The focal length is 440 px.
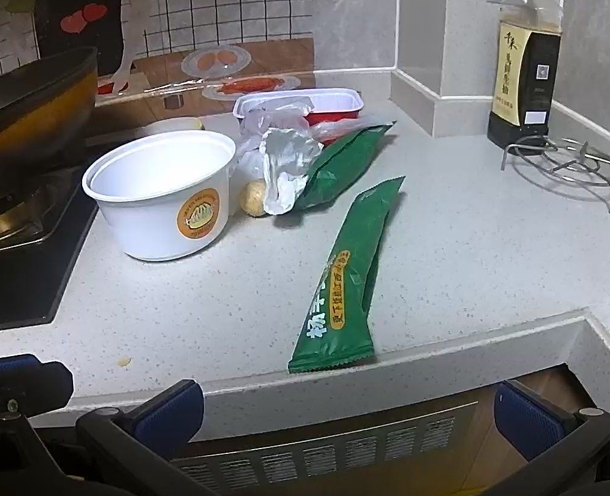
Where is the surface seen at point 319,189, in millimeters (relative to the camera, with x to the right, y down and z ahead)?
(14, -58, 447)

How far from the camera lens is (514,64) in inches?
20.25

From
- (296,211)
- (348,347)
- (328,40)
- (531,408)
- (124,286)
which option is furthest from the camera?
(328,40)

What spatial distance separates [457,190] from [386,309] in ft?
0.713

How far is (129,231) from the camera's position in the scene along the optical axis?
375mm

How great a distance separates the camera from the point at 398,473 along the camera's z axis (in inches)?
16.83

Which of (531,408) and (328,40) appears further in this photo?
(328,40)

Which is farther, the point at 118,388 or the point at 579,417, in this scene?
the point at 118,388

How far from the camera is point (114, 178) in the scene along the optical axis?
418 millimetres

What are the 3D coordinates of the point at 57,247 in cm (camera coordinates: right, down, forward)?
(-26.6, -0.4, 42.9)

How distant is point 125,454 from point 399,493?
0.481 m

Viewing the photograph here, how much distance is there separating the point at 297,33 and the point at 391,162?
0.331 meters

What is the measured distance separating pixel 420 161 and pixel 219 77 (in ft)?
1.293

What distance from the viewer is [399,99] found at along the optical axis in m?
0.741

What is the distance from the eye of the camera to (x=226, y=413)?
0.290 m

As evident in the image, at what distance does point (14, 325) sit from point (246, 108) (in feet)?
1.428

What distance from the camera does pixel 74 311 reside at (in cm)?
35.1

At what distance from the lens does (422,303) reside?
340 millimetres

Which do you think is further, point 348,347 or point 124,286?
point 124,286

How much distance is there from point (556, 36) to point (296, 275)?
18.10 inches

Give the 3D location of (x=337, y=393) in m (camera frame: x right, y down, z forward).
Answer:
(0.022, 0.100, 0.296)

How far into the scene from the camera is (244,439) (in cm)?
34.4

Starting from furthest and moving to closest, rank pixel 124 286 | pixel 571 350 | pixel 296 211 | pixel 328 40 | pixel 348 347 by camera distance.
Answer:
1. pixel 328 40
2. pixel 296 211
3. pixel 124 286
4. pixel 571 350
5. pixel 348 347
